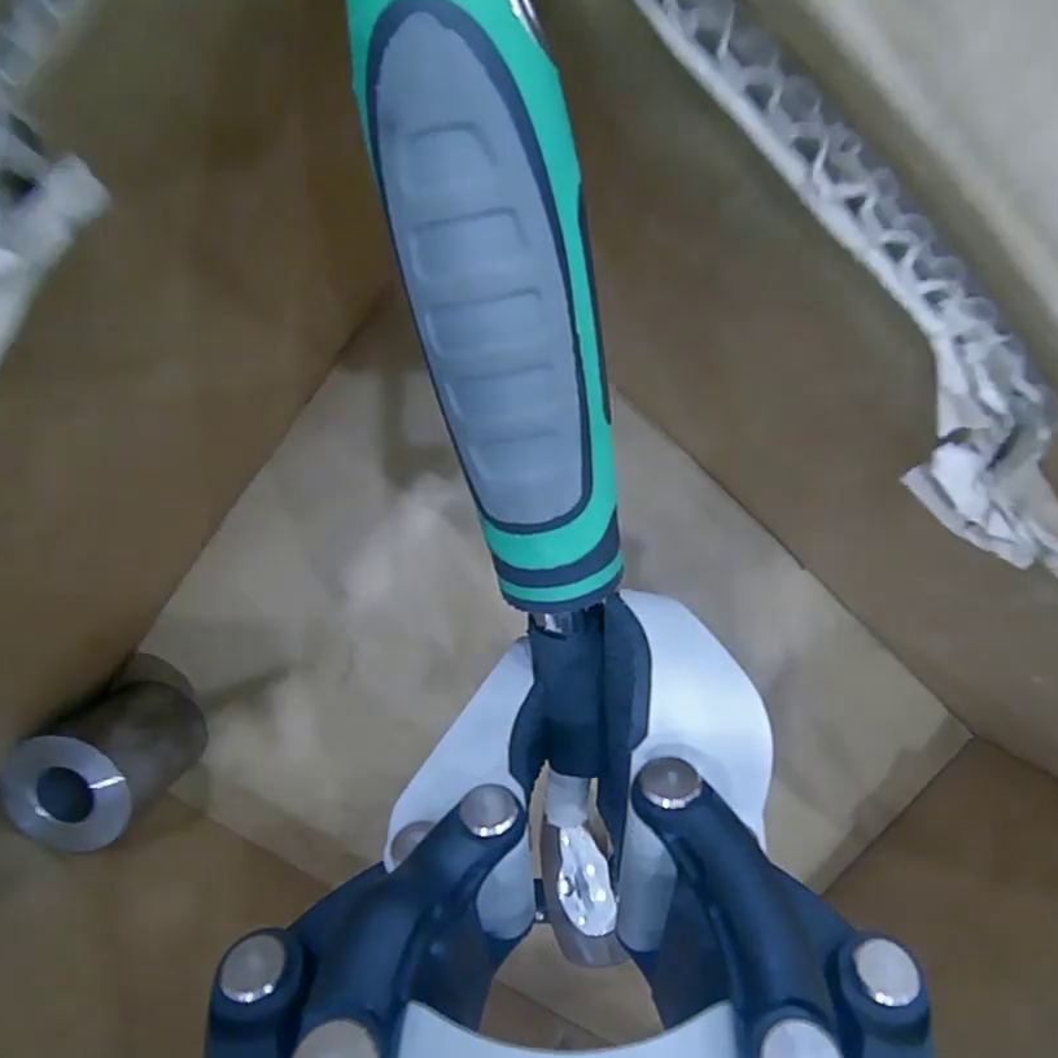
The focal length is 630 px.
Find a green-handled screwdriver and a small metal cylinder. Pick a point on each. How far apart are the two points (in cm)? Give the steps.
Green-handled screwdriver: at (457, 77), depth ≈ 6.1 cm
Small metal cylinder: at (71, 785), depth ≈ 18.9 cm
Difference in the image plane ≈ 17.9 cm
Depth difference = 18.9 − 6.1 = 12.8 cm
Distance = √(difference in the image plane² + depth difference²) = √(17.9² + 12.8²) = 22.0 cm
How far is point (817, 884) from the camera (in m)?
0.282
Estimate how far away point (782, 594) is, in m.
0.249
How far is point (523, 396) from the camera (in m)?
0.082
